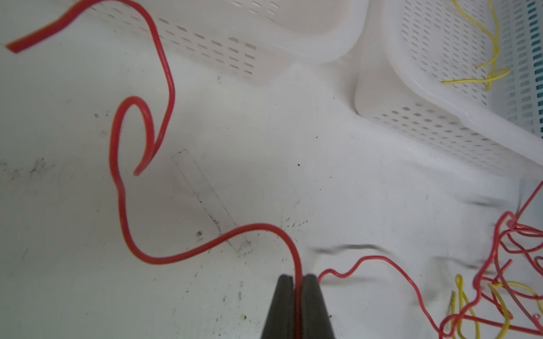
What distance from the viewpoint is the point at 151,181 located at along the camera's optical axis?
7.29 inches

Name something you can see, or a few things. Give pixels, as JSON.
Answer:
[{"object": "red cable", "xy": [122, 198]}]

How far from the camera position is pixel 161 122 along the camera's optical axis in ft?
0.638

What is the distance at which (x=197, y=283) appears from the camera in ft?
0.587

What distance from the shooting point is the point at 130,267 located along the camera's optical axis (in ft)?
0.568

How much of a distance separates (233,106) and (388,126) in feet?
0.475

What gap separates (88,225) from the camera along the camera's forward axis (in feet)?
0.568

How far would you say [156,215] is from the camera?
0.597 feet

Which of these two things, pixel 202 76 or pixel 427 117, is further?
pixel 202 76

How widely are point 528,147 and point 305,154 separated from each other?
0.152 metres

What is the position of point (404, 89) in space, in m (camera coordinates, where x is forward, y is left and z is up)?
(0.147, -0.088, 0.050)

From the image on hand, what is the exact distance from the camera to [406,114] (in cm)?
17.9

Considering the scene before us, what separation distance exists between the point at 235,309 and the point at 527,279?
308 mm

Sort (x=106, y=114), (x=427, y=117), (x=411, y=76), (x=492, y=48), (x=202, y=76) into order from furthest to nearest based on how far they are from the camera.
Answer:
1. (x=492, y=48)
2. (x=202, y=76)
3. (x=106, y=114)
4. (x=427, y=117)
5. (x=411, y=76)

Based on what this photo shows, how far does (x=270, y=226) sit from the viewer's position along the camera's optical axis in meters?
0.196

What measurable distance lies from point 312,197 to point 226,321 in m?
0.104

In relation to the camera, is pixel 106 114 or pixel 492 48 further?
pixel 492 48

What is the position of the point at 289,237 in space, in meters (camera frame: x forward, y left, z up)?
(0.197, -0.016, -0.051)
